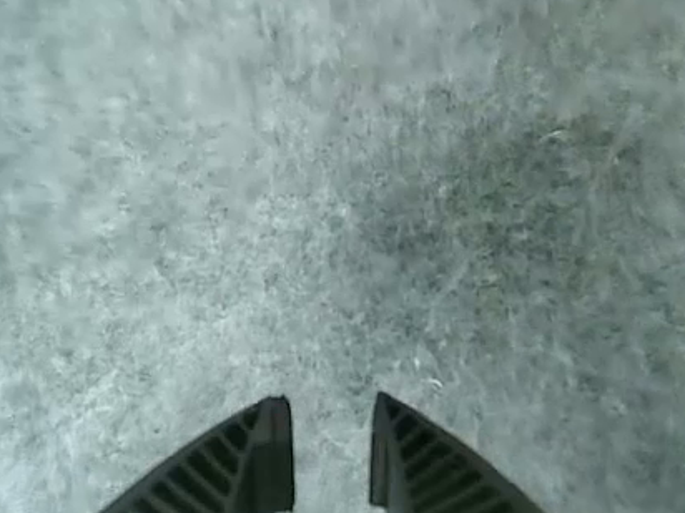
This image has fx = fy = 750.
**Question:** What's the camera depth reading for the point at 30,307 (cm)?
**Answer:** 19.5cm

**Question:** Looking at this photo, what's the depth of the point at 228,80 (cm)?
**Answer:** 19.3cm

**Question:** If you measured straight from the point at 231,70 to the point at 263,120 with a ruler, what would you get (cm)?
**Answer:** 1.5cm

